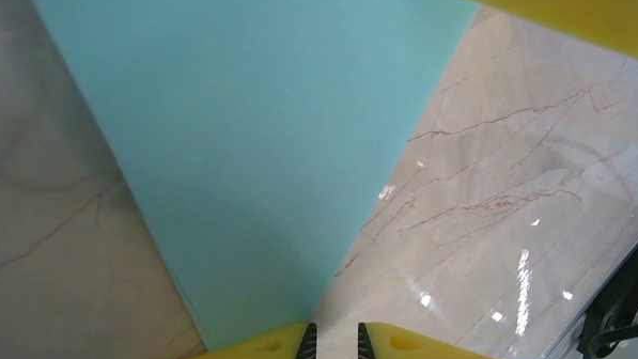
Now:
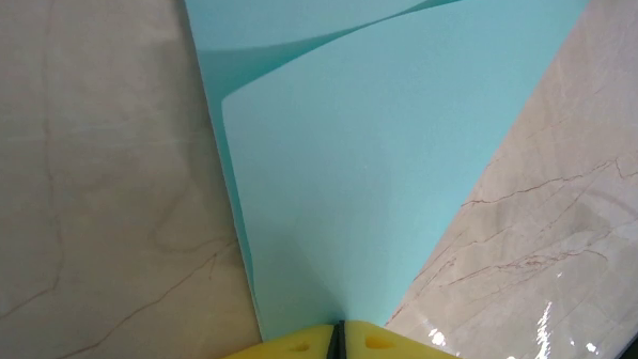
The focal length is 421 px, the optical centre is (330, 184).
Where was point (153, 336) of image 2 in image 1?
[28, 298]
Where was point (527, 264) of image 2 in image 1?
[497, 205]
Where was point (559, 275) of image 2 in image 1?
[531, 216]
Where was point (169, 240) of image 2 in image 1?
[26, 176]
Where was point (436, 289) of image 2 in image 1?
[395, 233]
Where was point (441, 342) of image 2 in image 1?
[406, 292]
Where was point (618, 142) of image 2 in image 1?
[591, 69]
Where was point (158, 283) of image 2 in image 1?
[21, 232]
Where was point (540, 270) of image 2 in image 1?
[511, 212]
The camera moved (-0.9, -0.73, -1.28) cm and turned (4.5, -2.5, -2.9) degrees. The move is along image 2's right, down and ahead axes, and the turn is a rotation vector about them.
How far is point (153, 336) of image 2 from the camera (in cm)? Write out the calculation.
Same point in image 1: (28, 298)
Lens distortion: small
Corrected for the turn = (28, 298) rotated by (-4.5, 2.5, 2.9) degrees = (42, 315)
Parallax in x = 42 - 153 = -111 px
Pixels from centre = 42 - 330 = -288 px
Depth = (focal length * move right - pixels from centre * move ahead) / parallax = (421 * (-0.9) - (-288) * (-1.28)) / (-111) = (-378.9 - 368.64) / (-111) = -747.54 / (-111) = 6.7 cm
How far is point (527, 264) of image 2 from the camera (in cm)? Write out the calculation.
Same point in image 1: (497, 205)
Lens distortion: small
Corrected for the turn = (497, 205) rotated by (-4.5, 2.5, 2.9) degrees = (518, 248)
Parallax in y = 248 - 264 = -16 px
Pixels from centre = 248 - 184 = 64 px
Depth = (focal length * move down - pixels from centre * move ahead) / parallax = (421 * (-0.73) - 64 * (-1.28)) / (-16) = (-307.33 - (-81.92)) / (-16) = -225.41 / (-16) = 14.1 cm
